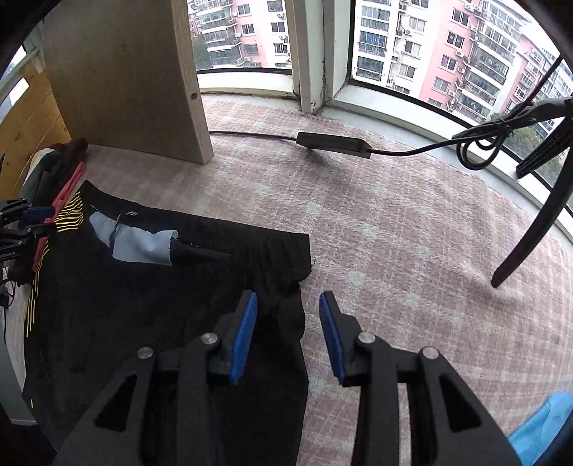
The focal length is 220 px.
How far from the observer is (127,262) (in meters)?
0.165

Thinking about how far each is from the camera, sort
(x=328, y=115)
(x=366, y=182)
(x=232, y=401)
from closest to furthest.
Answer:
(x=232, y=401) < (x=366, y=182) < (x=328, y=115)

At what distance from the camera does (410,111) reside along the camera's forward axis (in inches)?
7.65

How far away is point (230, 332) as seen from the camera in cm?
8.2

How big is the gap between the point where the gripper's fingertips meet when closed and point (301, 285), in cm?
2.4

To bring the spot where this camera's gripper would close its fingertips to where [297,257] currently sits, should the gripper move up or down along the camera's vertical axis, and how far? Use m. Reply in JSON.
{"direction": "up", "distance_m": 0.024}

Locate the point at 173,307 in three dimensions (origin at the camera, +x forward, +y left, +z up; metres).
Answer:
(0.148, 0.088, -0.052)

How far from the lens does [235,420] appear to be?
0.105m

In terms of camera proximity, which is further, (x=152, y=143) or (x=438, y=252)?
(x=152, y=143)

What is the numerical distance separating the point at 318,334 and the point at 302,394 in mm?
43

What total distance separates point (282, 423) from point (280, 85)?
33.6cm

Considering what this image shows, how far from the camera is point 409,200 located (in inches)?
6.69

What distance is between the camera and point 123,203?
190 millimetres

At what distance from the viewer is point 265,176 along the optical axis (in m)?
0.192

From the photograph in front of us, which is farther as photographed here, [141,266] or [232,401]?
[141,266]

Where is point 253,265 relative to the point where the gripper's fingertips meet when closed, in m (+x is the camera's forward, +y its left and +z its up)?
(0.024, 0.025, 0.018)

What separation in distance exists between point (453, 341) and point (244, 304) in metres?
0.156

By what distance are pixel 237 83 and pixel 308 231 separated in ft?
0.791

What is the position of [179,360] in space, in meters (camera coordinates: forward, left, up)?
(0.067, 0.041, -0.046)

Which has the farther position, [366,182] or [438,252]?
[366,182]

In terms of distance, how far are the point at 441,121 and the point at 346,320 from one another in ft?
0.834

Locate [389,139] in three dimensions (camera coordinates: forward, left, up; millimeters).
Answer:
(200, -108, 106)

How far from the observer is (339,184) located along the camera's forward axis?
0.182m

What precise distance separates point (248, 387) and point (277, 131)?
0.765 ft

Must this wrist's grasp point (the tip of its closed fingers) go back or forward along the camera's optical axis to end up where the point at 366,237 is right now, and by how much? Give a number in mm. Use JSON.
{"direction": "forward", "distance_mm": 32}

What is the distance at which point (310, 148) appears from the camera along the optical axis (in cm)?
19.4

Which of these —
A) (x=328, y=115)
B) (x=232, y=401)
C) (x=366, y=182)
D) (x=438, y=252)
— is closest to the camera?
(x=232, y=401)
